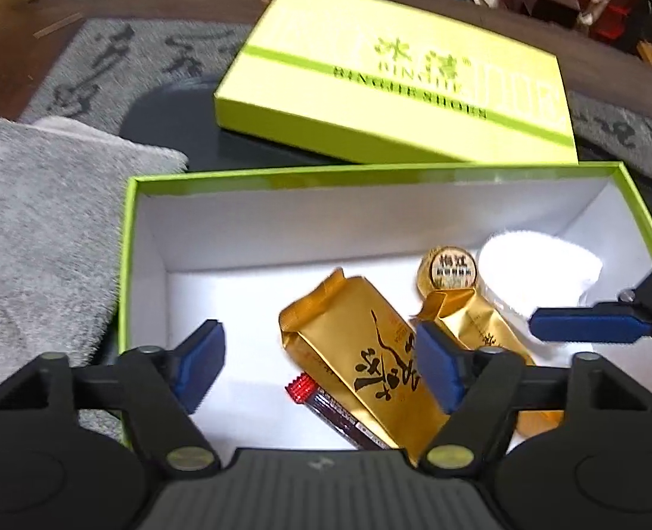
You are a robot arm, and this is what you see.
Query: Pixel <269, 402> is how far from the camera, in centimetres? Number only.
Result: 23.9
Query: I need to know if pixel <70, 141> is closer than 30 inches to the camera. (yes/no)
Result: yes
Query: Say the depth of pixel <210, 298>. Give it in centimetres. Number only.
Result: 26.0
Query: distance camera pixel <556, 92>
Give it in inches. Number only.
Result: 13.8
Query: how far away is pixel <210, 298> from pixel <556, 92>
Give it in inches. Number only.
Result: 13.7
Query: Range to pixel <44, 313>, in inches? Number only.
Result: 9.0
